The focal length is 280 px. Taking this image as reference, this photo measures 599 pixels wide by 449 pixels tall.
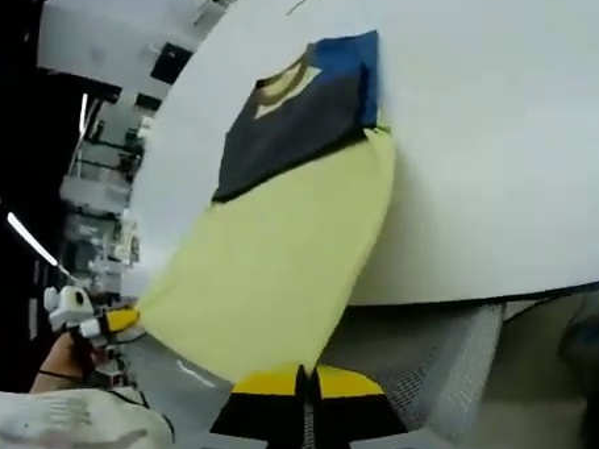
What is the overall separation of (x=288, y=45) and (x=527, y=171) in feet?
1.450

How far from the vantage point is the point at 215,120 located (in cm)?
60.7

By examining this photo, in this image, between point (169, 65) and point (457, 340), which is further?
point (169, 65)

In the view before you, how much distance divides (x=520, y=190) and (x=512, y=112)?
0.064 meters

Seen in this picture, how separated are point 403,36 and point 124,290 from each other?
162.6cm

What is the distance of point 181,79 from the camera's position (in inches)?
46.80

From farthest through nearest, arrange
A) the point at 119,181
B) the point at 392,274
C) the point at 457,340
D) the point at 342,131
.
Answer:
the point at 119,181 → the point at 342,131 → the point at 392,274 → the point at 457,340

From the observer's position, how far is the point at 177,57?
220.8 cm

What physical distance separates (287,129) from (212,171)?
271mm

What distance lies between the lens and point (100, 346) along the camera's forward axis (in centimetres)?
31.3

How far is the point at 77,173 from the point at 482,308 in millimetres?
9249

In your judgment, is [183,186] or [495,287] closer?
[495,287]

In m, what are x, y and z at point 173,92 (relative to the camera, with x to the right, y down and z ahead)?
(-0.675, -0.714, 1.267)

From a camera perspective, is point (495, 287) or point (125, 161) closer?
point (495, 287)

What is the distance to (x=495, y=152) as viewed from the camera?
0.541ft

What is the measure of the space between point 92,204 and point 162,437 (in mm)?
8886

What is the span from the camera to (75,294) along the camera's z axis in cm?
33.7

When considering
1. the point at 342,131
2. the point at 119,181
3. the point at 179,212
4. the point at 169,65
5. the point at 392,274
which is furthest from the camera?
the point at 119,181

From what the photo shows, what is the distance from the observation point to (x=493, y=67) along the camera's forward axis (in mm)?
168

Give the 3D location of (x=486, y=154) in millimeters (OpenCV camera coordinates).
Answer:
(139, -55, 171)

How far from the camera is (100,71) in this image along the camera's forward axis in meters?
2.337

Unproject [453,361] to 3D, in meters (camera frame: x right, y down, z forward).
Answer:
(0.090, 0.079, 0.130)

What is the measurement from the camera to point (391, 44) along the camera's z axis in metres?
0.257
